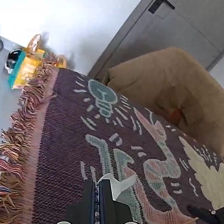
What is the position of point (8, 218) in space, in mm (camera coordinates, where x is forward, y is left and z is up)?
(170, 102, -104)

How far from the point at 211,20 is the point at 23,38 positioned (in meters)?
1.56

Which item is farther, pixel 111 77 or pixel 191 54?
pixel 191 54

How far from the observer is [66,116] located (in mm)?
334

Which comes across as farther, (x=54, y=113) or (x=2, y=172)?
(x=54, y=113)

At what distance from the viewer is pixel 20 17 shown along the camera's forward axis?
56.90 inches

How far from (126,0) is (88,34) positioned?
41.0cm

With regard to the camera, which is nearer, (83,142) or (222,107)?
(83,142)

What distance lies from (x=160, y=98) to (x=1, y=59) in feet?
4.32

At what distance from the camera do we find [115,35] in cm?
158.4

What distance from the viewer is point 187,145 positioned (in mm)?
544

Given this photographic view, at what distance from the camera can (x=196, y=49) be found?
1.66 meters

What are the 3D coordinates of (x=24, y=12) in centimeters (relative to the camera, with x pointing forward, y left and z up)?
(142.4, 66.6, 80.6)

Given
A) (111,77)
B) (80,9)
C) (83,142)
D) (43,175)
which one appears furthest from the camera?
(80,9)

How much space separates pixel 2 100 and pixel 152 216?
1.22 m

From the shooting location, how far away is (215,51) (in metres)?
1.65

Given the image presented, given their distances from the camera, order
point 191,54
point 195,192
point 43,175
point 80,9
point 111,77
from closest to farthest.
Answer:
point 43,175, point 195,192, point 111,77, point 80,9, point 191,54

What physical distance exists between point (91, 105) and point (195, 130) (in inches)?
20.33

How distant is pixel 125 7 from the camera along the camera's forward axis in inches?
56.87

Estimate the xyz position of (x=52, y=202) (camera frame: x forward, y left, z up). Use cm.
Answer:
(21.8, 6.7, -10.3)

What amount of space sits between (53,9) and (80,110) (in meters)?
1.38

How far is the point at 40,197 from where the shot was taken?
0.21 metres

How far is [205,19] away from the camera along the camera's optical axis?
1474 millimetres
